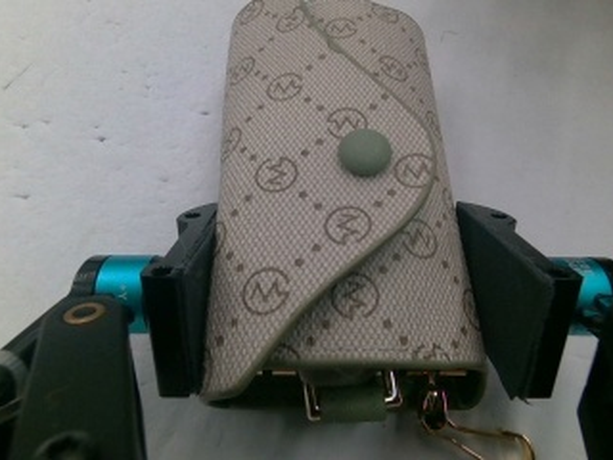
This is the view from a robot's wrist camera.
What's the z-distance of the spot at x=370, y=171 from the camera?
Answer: 8.2 cm
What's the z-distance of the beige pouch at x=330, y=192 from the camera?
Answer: 8.2 cm
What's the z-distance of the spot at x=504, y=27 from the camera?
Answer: 16.1 cm
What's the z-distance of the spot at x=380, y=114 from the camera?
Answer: 9.0 cm
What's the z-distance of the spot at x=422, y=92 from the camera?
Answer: 9.9 cm
